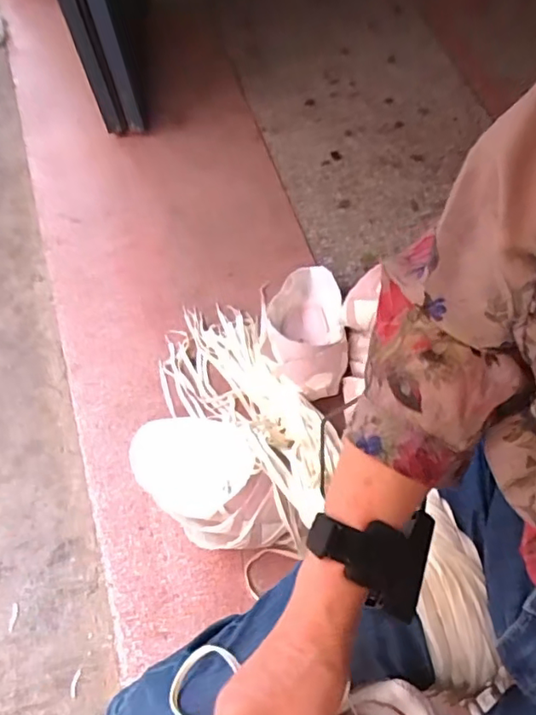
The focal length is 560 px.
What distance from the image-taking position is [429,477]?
0.30m

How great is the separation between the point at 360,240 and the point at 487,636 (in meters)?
0.95

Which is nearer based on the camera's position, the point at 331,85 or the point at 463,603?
the point at 463,603

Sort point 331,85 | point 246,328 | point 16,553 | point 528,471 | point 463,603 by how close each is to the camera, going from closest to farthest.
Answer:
point 528,471, point 463,603, point 16,553, point 246,328, point 331,85

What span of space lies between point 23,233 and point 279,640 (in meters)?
1.22

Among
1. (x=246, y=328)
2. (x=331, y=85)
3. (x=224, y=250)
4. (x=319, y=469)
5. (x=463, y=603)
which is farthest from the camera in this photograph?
(x=331, y=85)

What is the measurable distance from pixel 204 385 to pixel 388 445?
0.76 m

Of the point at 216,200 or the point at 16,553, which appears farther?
the point at 216,200

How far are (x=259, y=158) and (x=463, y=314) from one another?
3.853 ft

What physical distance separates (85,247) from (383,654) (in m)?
1.07

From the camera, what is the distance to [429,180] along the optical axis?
1.31 metres

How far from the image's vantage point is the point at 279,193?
4.238 feet

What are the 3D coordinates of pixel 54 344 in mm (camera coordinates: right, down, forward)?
(-406, -14, 1168)

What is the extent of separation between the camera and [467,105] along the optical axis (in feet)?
4.67

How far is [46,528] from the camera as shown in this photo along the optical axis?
0.95m

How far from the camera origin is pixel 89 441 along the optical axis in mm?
1000

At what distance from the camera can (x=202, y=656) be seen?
0.41m

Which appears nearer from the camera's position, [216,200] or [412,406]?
[412,406]

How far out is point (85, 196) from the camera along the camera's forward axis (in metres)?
1.34

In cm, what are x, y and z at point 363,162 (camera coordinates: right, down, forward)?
(23.2, -44.4, 137.1)

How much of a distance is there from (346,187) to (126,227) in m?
0.49

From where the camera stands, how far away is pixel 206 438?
2.829 ft

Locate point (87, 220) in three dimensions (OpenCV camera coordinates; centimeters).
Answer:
(-37.1, -27.7, 130.6)
